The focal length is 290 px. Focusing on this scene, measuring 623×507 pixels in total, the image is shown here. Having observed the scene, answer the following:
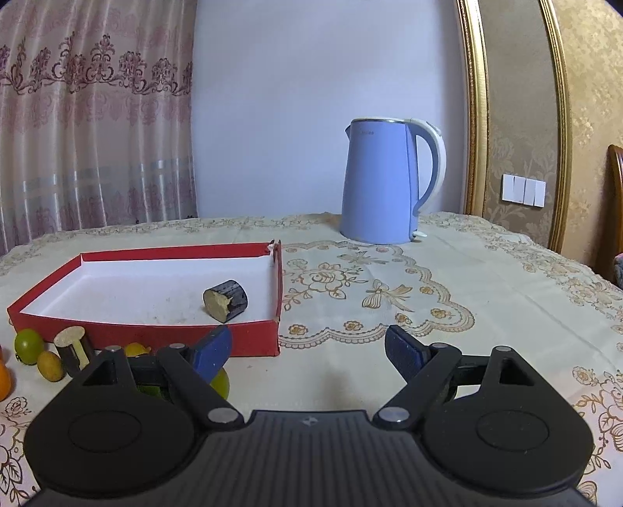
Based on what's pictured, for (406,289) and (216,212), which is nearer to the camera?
(406,289)

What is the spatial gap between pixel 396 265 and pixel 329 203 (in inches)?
32.18

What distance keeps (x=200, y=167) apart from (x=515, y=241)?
1323 millimetres

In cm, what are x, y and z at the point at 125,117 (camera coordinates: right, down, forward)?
(-74.1, -56.9, 90.0)

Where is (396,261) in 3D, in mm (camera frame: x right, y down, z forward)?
(132, 4, 422)

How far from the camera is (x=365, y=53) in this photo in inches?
35.62

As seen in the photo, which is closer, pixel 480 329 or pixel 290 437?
pixel 290 437

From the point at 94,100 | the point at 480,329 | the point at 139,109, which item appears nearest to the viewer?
the point at 480,329

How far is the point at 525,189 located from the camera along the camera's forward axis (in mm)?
748

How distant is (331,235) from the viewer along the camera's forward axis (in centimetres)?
55.7

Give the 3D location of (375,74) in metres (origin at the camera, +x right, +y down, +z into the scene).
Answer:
(0.252, -0.699, 0.923)

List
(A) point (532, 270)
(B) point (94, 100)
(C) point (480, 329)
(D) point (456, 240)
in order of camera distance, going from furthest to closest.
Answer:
1. (B) point (94, 100)
2. (D) point (456, 240)
3. (A) point (532, 270)
4. (C) point (480, 329)

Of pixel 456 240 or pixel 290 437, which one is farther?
pixel 456 240

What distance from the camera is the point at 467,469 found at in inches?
1.42

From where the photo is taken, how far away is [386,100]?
3.117 feet

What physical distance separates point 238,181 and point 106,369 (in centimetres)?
128.8

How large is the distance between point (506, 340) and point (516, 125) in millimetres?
854

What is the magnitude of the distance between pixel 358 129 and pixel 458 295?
0.337 metres

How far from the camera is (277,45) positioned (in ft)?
3.283

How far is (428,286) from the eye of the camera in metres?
0.343

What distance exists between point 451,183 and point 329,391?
0.974 m

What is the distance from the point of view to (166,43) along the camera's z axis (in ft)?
3.108

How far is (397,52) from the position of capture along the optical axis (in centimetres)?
85.7
